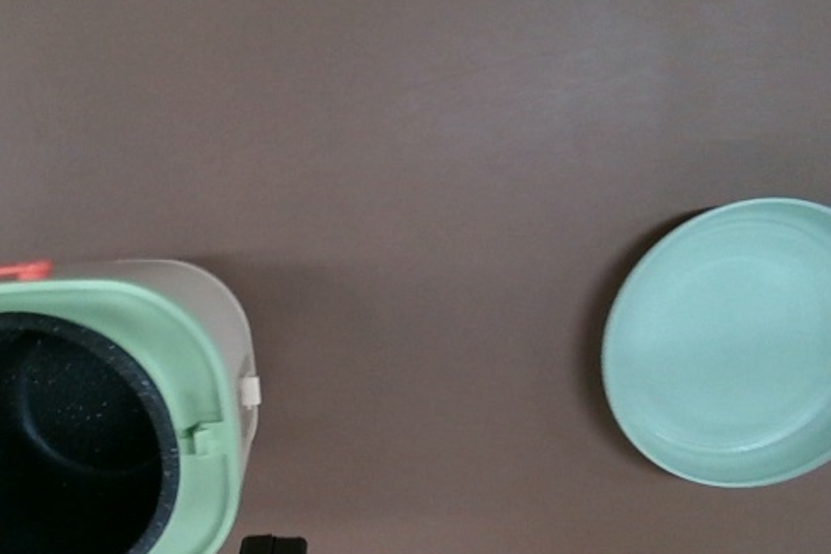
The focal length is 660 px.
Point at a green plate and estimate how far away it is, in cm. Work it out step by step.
Location: (729, 337)
Edges: (729, 206), (729, 485)
Size in pixels = 485 - 206 = 279 px
Actual size ≈ 19.5 cm
Depth = focal length × actual size / size in pixels = 660 × 19.5 / 279 = 46.1 cm
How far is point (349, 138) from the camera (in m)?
0.440
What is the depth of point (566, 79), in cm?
42.8
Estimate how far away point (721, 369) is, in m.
0.458
